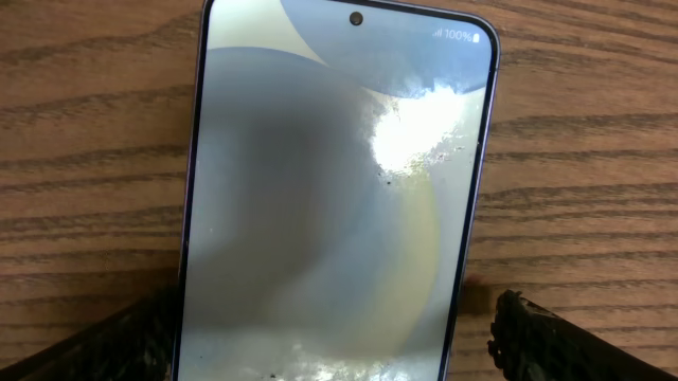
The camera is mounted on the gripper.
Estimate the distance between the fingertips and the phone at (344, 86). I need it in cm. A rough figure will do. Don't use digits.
six centimetres
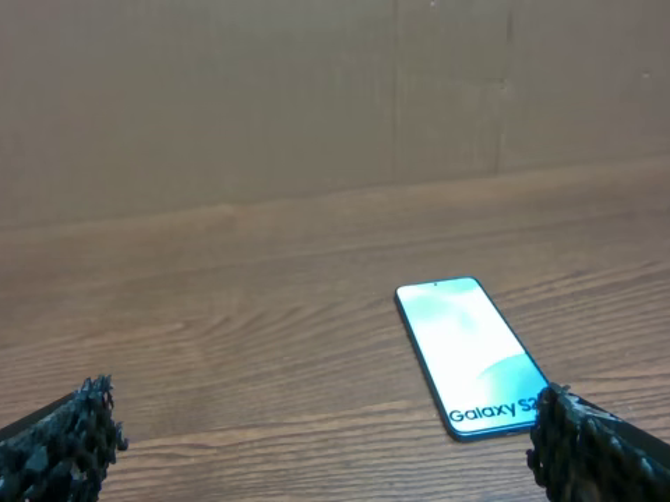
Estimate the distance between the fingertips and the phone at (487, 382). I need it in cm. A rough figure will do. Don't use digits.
twenty-four centimetres
